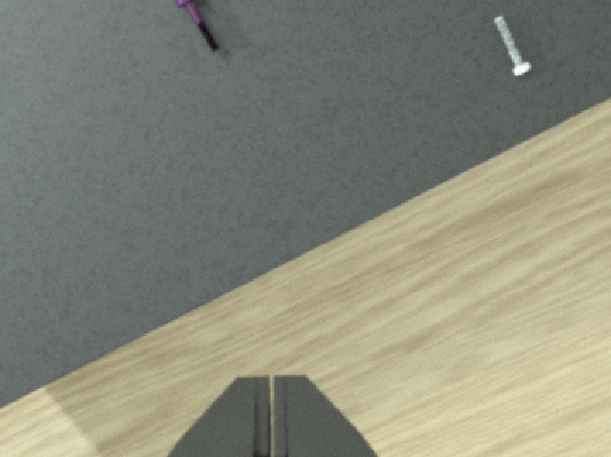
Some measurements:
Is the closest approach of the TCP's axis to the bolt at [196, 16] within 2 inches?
No.
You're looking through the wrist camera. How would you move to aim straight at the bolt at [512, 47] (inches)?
For the TCP to aim directly at the bolt at [512, 47], the required in-plane correction is 5.8 inches to the right and 2.8 inches up.
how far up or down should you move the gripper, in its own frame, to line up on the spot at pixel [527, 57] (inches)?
Aligning the fingers with the spot at pixel [527, 57], as seen in the wrist camera, takes a vertical move of 2.6 inches up.
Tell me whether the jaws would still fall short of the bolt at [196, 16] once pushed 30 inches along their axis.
No.
